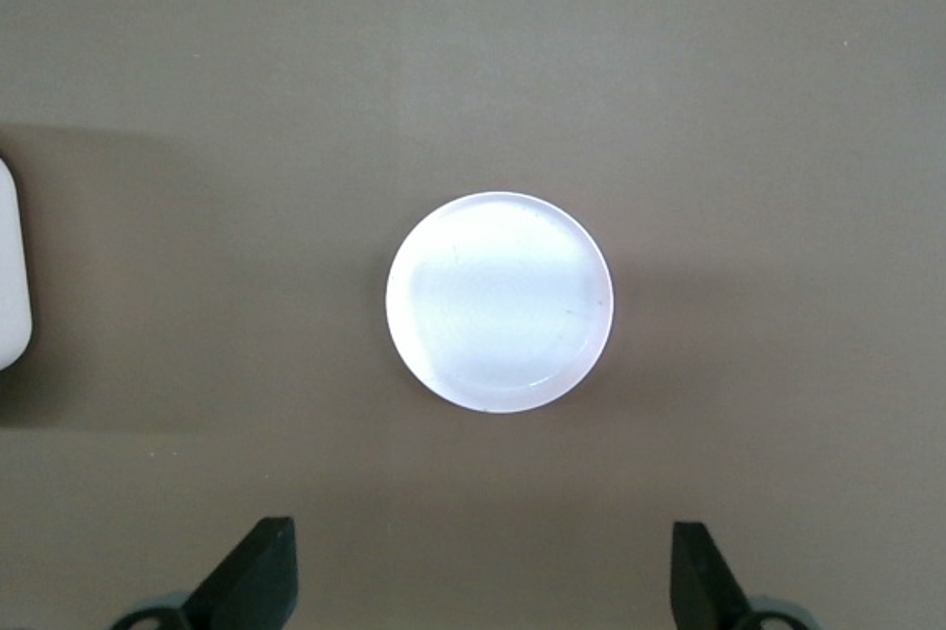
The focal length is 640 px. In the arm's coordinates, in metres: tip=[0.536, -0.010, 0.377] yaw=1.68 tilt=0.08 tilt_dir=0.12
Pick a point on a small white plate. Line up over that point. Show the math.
Small white plate: at (498, 291)
Going straight down, the gripper lands at: (515, 287)
Offset right in the image ~ -0.013 m
Offset up in the image ~ -0.004 m
Image right, in the arm's axes = (cos(yaw), sin(yaw)) = (cos(1.68), sin(1.68)) = (-0.109, 0.994)
Image up, in the arm's axes = (-sin(yaw), cos(yaw)) = (-0.994, -0.109)
Move = offset right * image right + offset up * image up = -0.013 * (-0.109, 0.994) + (-0.004) * (-0.994, -0.109) = (0.005, -0.012) m
Target = tip + move = (0.536, -0.010) + (0.005, -0.012) = (0.541, -0.022) m
Distance to move = sqrt(0.005**2 + (-0.012)**2) = 0.013 m
Lined up before moving (within 0.02 m)? 0.013 < 0.02, so yes
